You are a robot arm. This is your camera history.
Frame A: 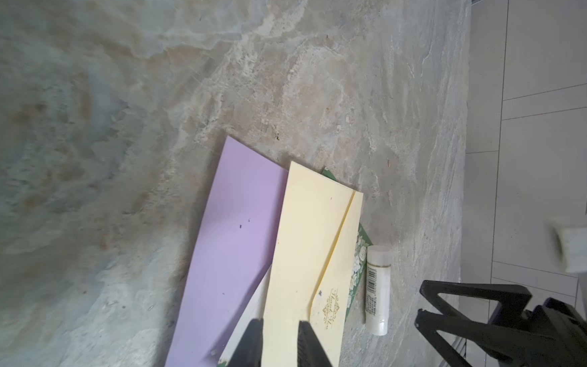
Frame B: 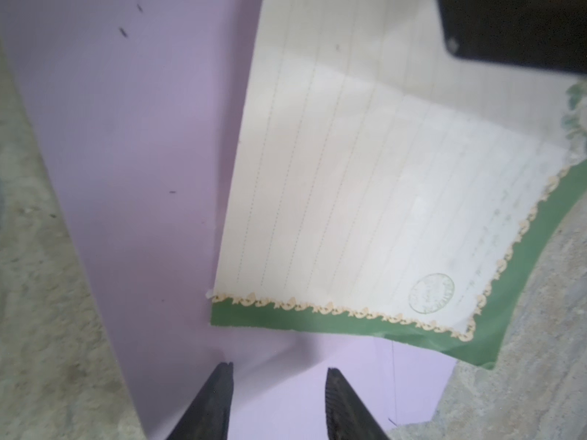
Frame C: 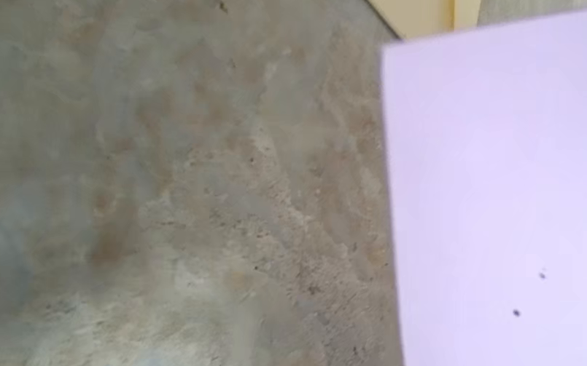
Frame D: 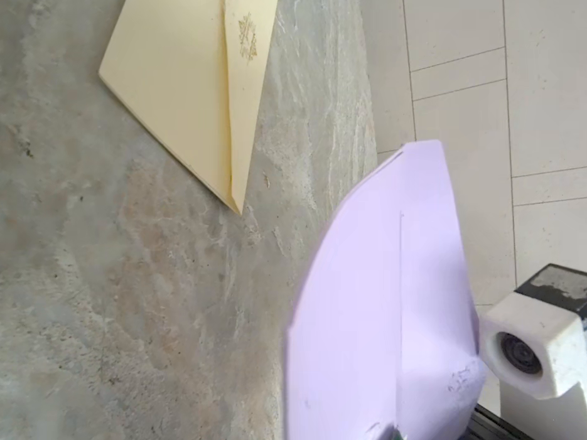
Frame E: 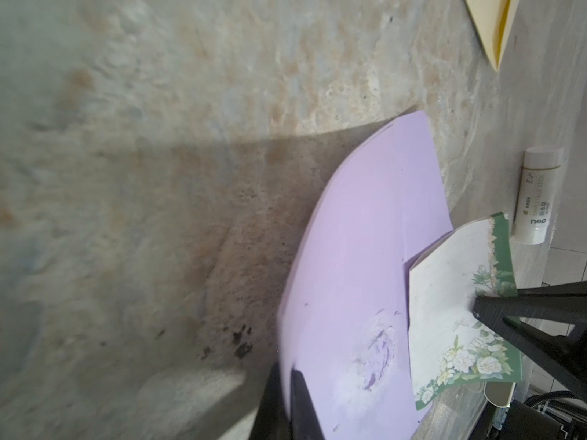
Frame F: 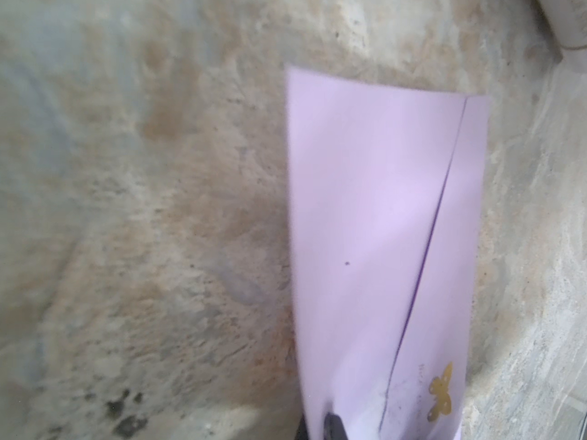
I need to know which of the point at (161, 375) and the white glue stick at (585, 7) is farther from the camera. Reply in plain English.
It would be the white glue stick at (585, 7).
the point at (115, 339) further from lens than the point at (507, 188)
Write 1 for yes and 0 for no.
0
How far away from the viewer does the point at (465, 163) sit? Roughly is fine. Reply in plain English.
It's roughly 4in from the lens.
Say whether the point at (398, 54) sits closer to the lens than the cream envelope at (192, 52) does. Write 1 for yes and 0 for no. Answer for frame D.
0
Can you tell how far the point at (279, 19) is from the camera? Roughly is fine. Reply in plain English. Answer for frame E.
It's roughly 3in from the lens.
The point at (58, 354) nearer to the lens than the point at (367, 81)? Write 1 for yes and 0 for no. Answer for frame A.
1
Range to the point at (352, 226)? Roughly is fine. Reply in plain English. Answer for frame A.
Close to 9in.
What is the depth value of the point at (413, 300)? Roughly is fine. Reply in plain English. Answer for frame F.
4in or so.
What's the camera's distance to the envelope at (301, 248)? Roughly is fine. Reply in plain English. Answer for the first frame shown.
7in.
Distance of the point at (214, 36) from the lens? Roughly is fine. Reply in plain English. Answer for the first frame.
About 6in from the camera.
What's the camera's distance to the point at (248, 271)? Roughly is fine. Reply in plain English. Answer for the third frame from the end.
11in or so.
